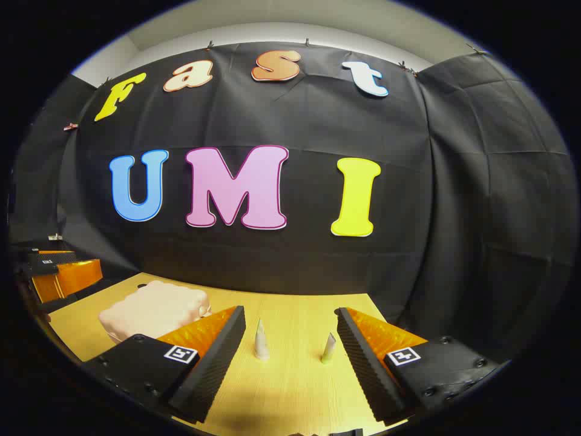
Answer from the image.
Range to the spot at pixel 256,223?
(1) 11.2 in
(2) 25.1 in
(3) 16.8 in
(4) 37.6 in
2
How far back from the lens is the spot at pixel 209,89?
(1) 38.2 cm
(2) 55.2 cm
2
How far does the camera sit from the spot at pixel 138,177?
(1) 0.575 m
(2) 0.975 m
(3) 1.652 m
1
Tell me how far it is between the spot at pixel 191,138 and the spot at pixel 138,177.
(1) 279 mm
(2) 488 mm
1
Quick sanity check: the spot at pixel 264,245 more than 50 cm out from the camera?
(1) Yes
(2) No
1
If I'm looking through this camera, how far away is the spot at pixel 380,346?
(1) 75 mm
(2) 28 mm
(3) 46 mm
1
